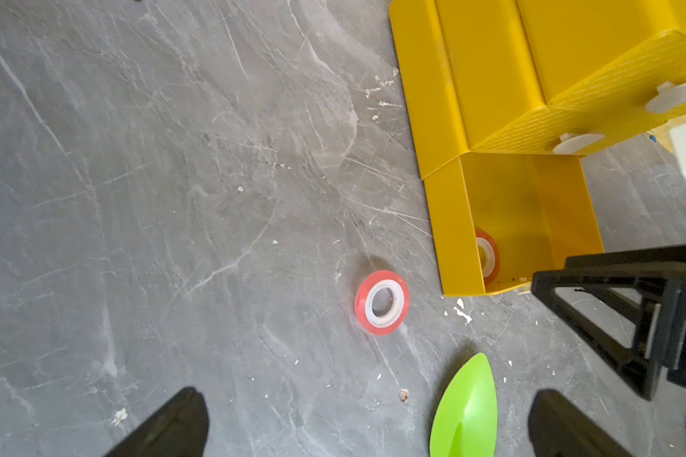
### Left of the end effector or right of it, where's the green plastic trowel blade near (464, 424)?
right

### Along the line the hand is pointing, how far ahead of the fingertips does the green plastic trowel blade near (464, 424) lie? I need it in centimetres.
13.8 centimetres

